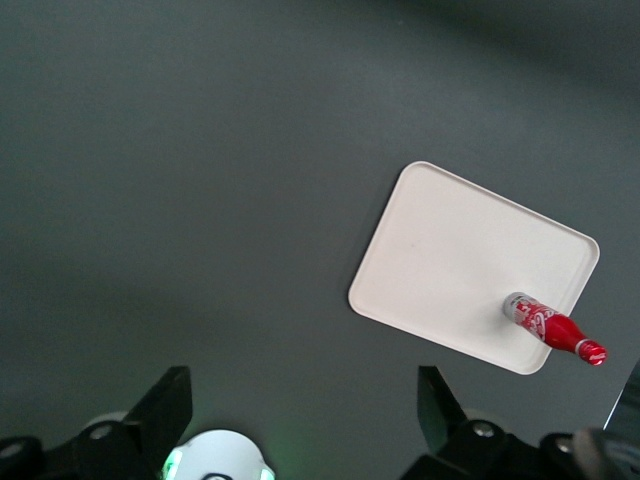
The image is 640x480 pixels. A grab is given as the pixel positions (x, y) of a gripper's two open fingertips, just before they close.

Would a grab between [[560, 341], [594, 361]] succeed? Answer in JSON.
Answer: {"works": true}

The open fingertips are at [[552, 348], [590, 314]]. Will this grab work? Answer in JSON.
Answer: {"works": false, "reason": "misses"}

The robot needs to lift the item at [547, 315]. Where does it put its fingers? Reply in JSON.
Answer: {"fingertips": [[559, 357], [599, 328]]}

